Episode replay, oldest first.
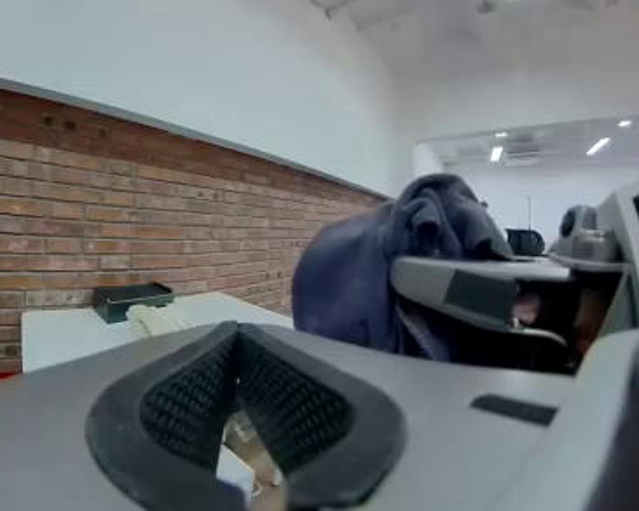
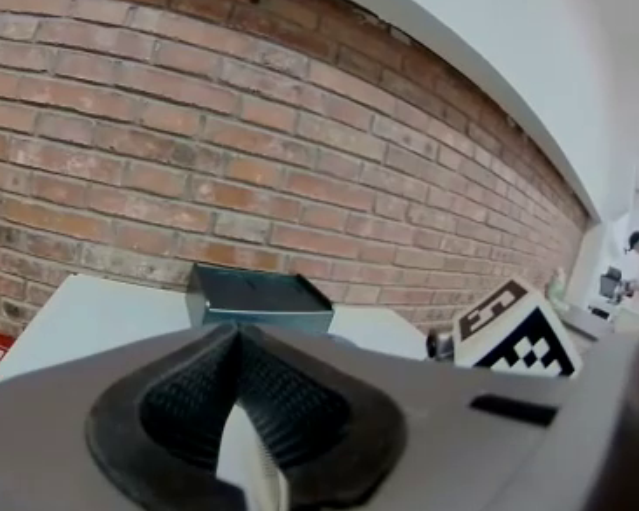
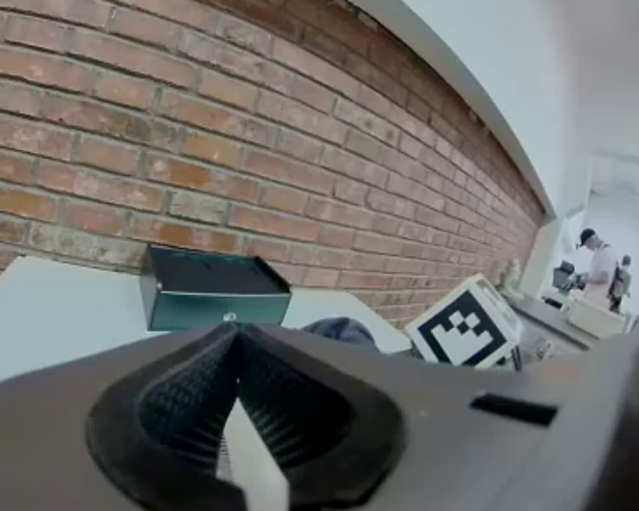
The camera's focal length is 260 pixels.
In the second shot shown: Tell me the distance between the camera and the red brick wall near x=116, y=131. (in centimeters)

It's about 33 cm away.

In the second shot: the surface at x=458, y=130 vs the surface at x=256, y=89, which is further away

The surface at x=458, y=130 is further away.

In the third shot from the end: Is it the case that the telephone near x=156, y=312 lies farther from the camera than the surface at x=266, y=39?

no

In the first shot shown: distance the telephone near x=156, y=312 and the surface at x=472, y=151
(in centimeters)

It's about 646 cm.

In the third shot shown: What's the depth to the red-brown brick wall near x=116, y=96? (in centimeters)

28 cm or so.

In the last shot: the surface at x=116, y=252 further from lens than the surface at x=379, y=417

yes

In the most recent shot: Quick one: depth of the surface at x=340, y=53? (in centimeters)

Maybe 50 cm.

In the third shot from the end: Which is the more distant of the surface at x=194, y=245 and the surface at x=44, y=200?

The surface at x=194, y=245 lies farther out.

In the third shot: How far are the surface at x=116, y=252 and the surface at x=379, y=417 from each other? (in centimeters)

approx 50 cm

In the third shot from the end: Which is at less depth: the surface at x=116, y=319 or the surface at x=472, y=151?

The surface at x=116, y=319 sits closer.

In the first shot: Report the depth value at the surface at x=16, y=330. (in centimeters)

Estimated at 48 cm.

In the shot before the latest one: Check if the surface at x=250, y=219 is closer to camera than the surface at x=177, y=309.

no

